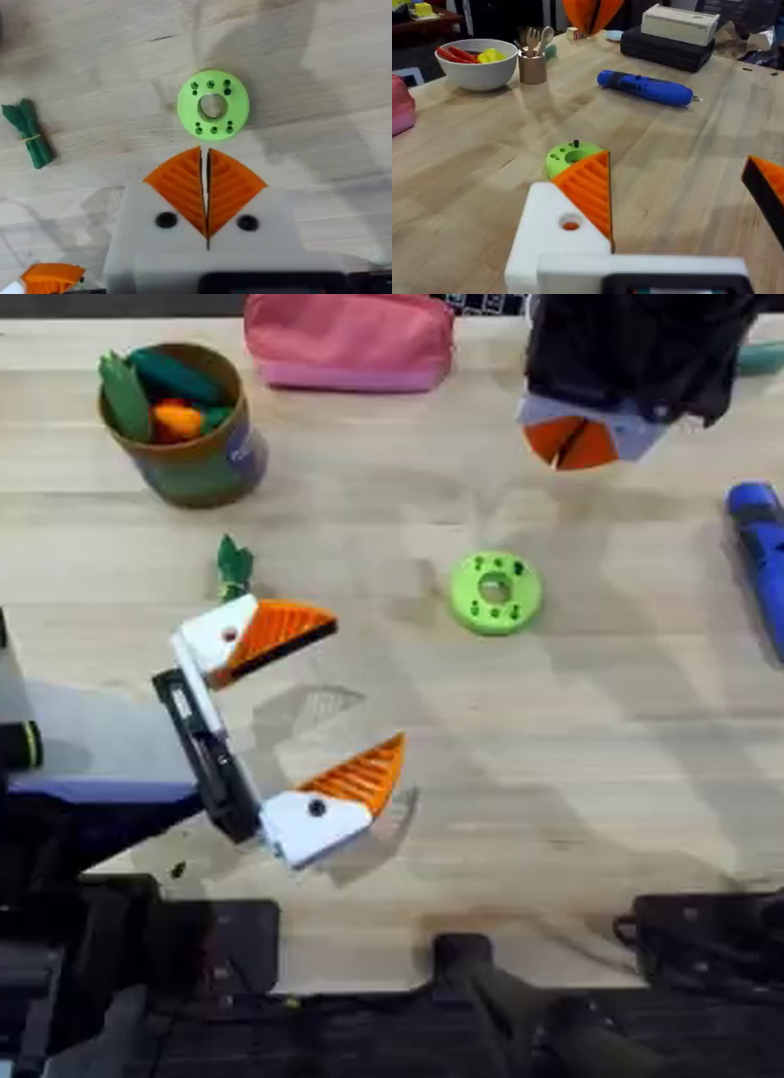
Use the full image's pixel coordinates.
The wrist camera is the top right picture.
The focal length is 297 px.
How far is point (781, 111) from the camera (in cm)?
64.1
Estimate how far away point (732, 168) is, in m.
0.466
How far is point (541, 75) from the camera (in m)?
0.650
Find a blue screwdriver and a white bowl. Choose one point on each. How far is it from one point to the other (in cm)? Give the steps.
Blue screwdriver: at (644, 87), depth ≈ 61.0 cm
White bowl: at (476, 68), depth ≈ 53.8 cm
Offset across the image ≈ 31.4 cm
Depth offset = 61.0 - 53.8 = 7.2 cm
Distance = √(offset across the image² + depth offset²) = √(31.4² + 7.2²) = 32.2 cm
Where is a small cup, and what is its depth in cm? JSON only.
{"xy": [532, 67], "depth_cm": 62.8}
